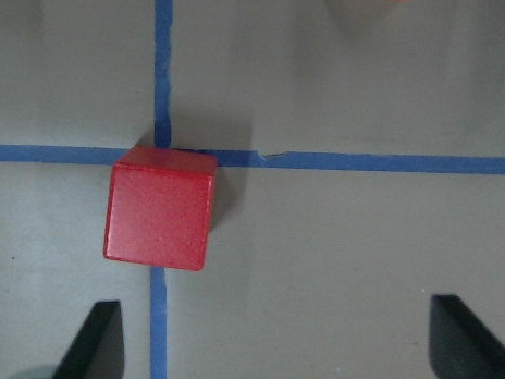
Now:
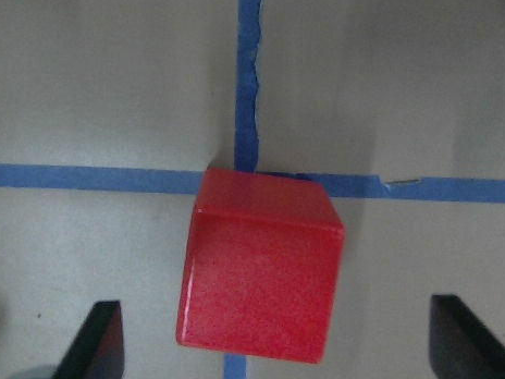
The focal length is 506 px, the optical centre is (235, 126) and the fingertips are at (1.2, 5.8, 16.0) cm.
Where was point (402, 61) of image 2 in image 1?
[269, 71]
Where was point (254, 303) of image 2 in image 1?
[155, 227]
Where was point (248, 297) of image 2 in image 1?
[151, 223]
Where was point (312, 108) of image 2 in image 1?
[208, 103]
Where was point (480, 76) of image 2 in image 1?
[323, 81]
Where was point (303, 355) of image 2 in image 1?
[190, 264]
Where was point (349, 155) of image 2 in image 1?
[236, 136]
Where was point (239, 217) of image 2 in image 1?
[144, 168]
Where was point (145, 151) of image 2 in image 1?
[90, 134]
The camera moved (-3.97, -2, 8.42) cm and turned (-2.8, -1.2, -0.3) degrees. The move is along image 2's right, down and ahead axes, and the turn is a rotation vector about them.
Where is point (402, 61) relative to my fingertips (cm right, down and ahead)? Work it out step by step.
Same point in image 1: (269, 71)
Lens distortion: small
Without the rotation = (269, 71) rotated by (2.8, 1.2, 0.3) degrees = (280, 46)
Shift in x = 280 - 402 = -122 px
Pixels from centre = 280 - 235 = 45 px
Depth = (focal length × move right - pixels from centre × move ahead) / shift = (506 × (-3.97) - 45 × 8.42) / (-122) = (-2008.82 - 378.9) / (-122) = -2387.72 / (-122) = 19.6 cm
Right of the camera = (x - centre x) × depth / focal length = (402 - 235) × 19.6 / 506 = 6.5 cm
Down from the camera = (y - centre y) × depth / focal length = (61 - 126) × 19.6 / 506 = -2.5 cm
From the fingertips = (right, down, depth) - fingertips = (6.5, -2.5, 19.6) - (1.2, 5.8, 16.0) = (5.3, -8.3, 3.6) cm
If I closed now, would that point be between the fingertips? no
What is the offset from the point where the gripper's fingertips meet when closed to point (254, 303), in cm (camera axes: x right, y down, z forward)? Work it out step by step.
Same point in image 1: (155, 227)
Lens distortion: small
Without the rotation = (155, 227) rotated by (2.8, 1.2, 0.3) degrees = (166, 201)
Shift in y = 201 - 303 = -102 px
Pixels from centre = 201 - 126 = 75 px
Depth = (focal length × move down - pixels from centre × move ahead) / shift = (506 × (-2) - 75 × 8.42) / (-102) = (-1012 - 631.5) / (-102) = -1643.5 / (-102) = 16.1 cm
Right of the camera = (x - centre x) × depth / focal length = (254 - 235) × 16.1 / 506 = 0.6 cm
Down from the camera = (y - centre y) × depth / focal length = (303 - 126) × 16.1 / 506 = 5.6 cm
From the fingertips = (right, down, depth) - fingertips = (0.6, 5.6, 16.1) - (1.2, 5.8, 16.0) = (-0.6, -0.2, 0.1) cm
If I closed now, would that point be between the fingertips? yes
